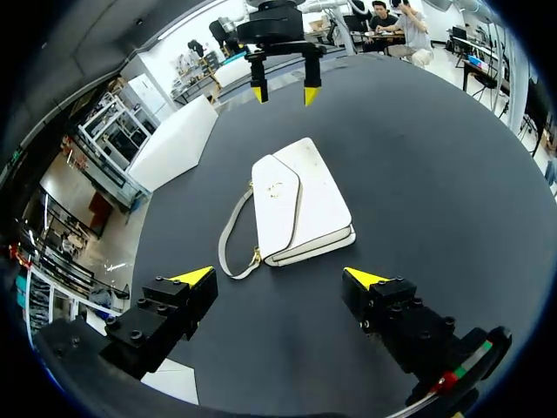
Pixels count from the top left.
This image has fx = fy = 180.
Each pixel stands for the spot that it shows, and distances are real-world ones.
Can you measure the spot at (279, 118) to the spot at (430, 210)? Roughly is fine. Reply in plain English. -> It comes to 49 centimetres.
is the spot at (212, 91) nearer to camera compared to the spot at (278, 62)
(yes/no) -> no
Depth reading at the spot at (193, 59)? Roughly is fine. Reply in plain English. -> Maybe 356 centimetres.
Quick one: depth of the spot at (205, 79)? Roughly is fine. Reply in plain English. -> The camera is 406 centimetres from the spot at (205, 79).
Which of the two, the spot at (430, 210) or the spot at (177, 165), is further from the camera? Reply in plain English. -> the spot at (177, 165)
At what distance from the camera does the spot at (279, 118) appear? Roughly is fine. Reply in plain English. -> Close to 54 centimetres.
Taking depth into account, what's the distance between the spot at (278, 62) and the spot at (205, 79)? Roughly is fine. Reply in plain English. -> That's roughly 436 centimetres.
